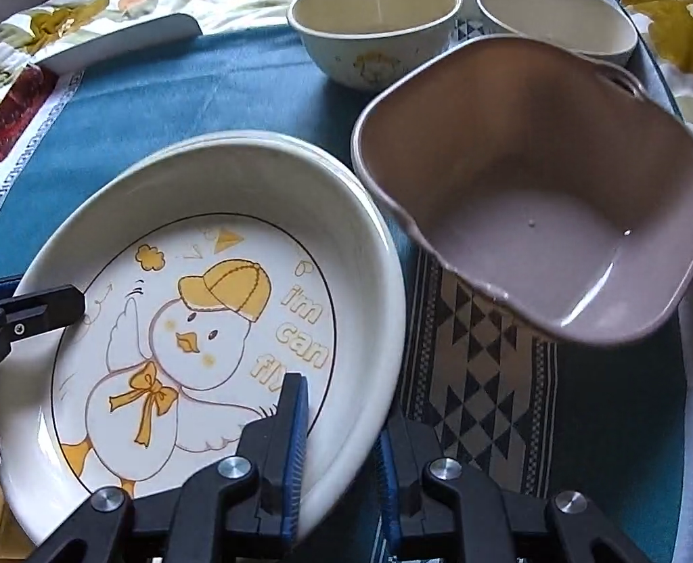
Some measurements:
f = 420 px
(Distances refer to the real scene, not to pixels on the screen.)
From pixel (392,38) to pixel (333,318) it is 17cm.
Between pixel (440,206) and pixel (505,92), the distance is 8cm.
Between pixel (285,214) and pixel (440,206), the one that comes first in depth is pixel (285,214).
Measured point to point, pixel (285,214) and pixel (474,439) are 12cm apart.
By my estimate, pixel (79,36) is 77cm from the camera.
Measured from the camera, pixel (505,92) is 21cm away.
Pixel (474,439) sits 16cm from the camera.
